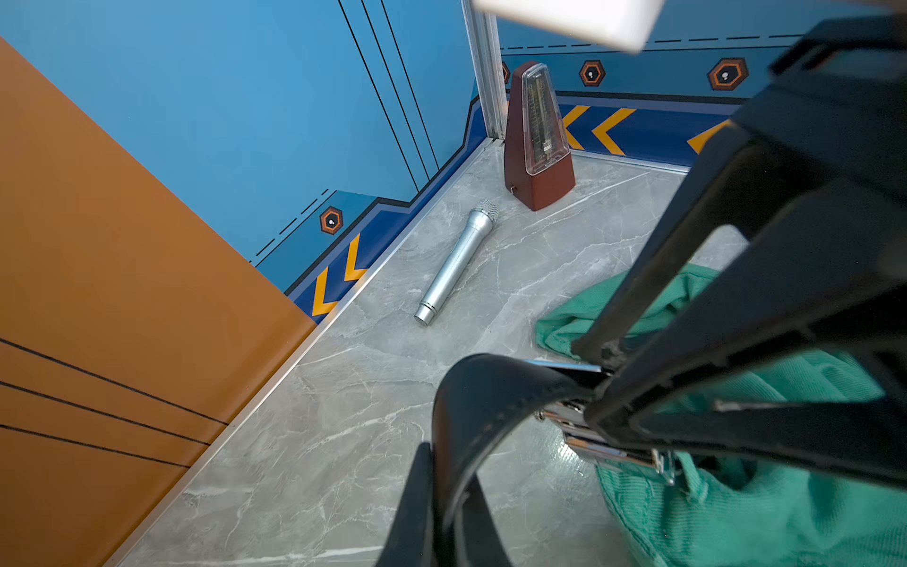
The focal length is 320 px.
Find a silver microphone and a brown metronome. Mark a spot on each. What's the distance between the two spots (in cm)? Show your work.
Silver microphone: at (483, 215), depth ≈ 54.3 cm
Brown metronome: at (540, 180), depth ≈ 53.6 cm
Gap across the image ≈ 11.0 cm
Depth gap = 54.3 − 53.6 = 0.7 cm
Straight-line distance = √(gap across the image² + depth gap²) = √(11.0² + 0.7²) = 11.0 cm
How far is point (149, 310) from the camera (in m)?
0.397
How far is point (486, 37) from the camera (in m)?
0.635
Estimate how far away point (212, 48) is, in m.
0.364
